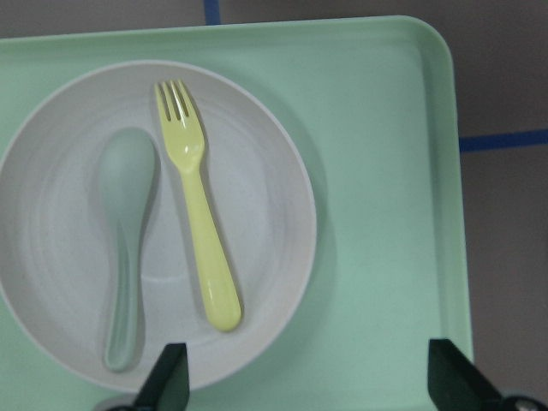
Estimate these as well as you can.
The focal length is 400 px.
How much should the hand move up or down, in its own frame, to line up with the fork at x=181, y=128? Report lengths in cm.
Up: 9.8 centimetres.
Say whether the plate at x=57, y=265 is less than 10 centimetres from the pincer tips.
No.
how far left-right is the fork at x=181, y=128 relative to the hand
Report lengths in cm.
Left: 7.4 centimetres.
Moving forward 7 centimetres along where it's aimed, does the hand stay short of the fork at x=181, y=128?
Yes.
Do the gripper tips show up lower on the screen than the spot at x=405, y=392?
No.
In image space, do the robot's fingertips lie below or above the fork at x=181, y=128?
Below.
